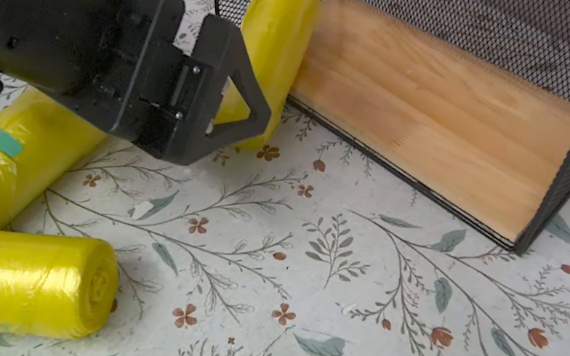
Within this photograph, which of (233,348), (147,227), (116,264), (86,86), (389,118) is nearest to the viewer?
(86,86)

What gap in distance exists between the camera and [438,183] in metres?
0.322

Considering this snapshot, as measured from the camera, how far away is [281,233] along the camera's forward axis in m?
0.313

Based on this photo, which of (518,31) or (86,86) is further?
(518,31)

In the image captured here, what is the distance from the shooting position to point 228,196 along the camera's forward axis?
13.26 inches

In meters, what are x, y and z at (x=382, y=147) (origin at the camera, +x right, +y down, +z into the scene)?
(0.071, -0.020, 0.349)

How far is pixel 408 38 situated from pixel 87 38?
309mm

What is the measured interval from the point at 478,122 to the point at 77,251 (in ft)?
0.940

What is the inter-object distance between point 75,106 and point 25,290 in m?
0.085

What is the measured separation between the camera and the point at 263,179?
347mm

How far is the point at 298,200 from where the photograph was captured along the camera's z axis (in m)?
0.334

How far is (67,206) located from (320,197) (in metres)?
0.168

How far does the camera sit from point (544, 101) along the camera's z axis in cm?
38.4

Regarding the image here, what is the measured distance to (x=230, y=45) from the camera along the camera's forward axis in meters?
0.239

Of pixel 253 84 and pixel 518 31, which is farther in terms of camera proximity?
pixel 518 31

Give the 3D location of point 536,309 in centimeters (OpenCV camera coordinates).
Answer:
(14.7, 7.2, 27.1)

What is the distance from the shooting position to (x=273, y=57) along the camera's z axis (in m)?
0.354

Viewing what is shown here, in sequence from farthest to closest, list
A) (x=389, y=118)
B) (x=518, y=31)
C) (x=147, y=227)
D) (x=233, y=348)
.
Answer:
1. (x=518, y=31)
2. (x=389, y=118)
3. (x=147, y=227)
4. (x=233, y=348)

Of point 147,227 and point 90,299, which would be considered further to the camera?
point 147,227

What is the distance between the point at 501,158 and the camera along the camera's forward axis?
33.9 centimetres

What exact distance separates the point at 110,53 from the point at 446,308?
215mm

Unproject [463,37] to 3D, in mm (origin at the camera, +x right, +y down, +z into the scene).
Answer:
(180, -130, 487)

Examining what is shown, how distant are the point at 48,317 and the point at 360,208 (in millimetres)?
193
